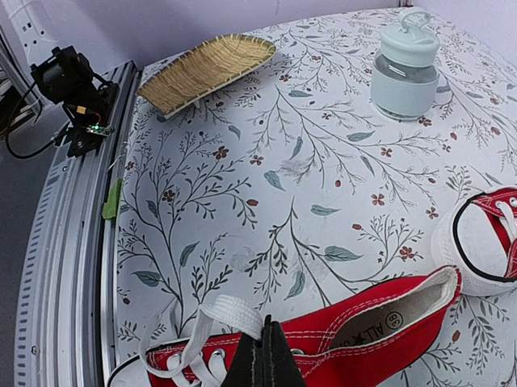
(1) Rotate this image 180 degrees: would the small jar at pixel x=405, y=72 then appear higher than the red shoe at pixel x=381, y=328?
(a) no
(b) yes
Solution: a
(2) After exchanging the positions of the small jar at pixel x=405, y=72 and the red shoe at pixel x=381, y=328, would the camera see the red shoe at pixel x=381, y=328 as the more distant of the two?
(a) yes
(b) no
Solution: a
(3) If the rule is 'grab the small jar at pixel x=405, y=72 unless it is closer to the camera than the red shoe at pixel x=381, y=328', should the small jar at pixel x=405, y=72 be grabbed?
(a) no
(b) yes
Solution: b
(4) Sliding the camera sideways to get the red shoe at pixel x=381, y=328 out of the shot quickest, which way should it move, right or left?
(a) left
(b) right
Solution: a
